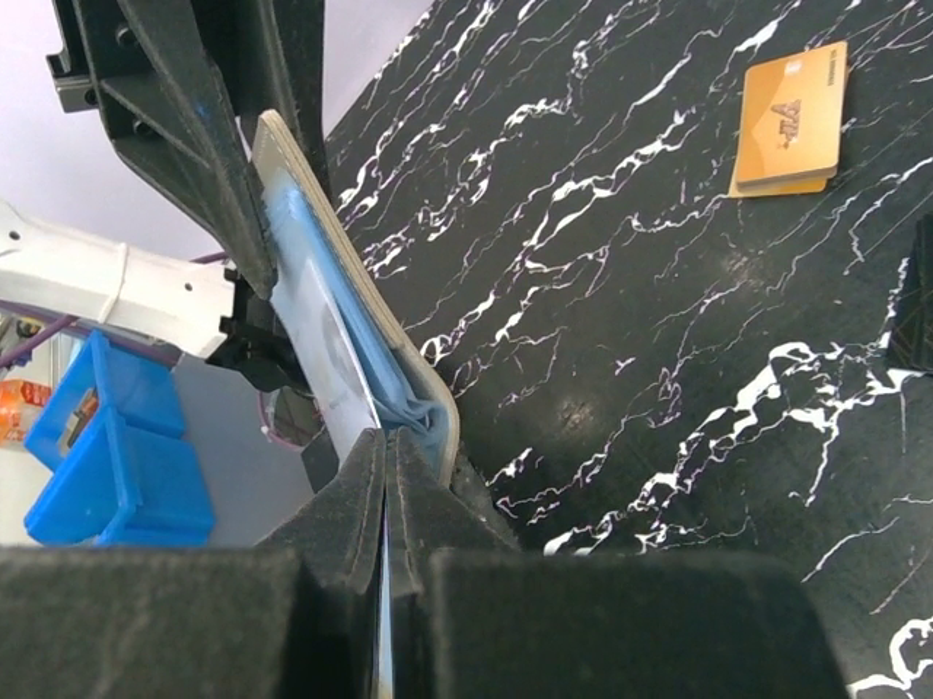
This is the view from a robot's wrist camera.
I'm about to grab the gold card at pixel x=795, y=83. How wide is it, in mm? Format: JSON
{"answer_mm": 56}
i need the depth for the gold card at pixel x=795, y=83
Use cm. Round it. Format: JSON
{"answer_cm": 39}
